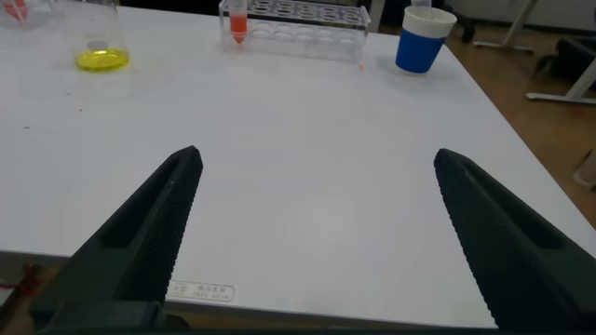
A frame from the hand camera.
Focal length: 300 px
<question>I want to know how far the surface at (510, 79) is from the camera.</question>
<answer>Judging by eye, the surface at (510, 79) is 2232 millimeters from the camera.</answer>
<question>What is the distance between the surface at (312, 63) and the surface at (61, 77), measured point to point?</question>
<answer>From the surface at (312, 63) to the surface at (61, 77) it is 365 millimeters.</answer>
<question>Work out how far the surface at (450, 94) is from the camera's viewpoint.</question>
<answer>The z-distance from the camera to the surface at (450, 94) is 467 millimeters.</answer>
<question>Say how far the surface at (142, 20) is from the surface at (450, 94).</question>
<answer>From the surface at (142, 20) to the surface at (450, 94) it is 572 millimeters.</answer>
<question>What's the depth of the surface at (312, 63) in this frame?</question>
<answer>Judging by eye, the surface at (312, 63) is 504 millimeters from the camera.</answer>
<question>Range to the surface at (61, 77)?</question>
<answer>In camera coordinates, the surface at (61, 77) has a depth of 409 millimeters.</answer>
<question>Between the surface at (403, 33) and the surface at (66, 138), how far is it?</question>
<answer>The surface at (66, 138) and the surface at (403, 33) sit about 482 millimeters from each other.</answer>
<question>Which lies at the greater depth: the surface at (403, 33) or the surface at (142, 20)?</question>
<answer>Of the surface at (403, 33) and the surface at (142, 20), the one farther from the camera is the surface at (142, 20).</answer>
